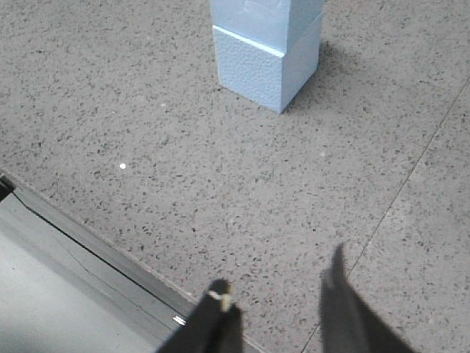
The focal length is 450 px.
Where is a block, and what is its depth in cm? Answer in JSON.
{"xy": [260, 73], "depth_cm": 33.0}
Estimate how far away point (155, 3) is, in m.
0.42
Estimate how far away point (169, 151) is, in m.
0.34
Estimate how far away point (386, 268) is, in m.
0.29
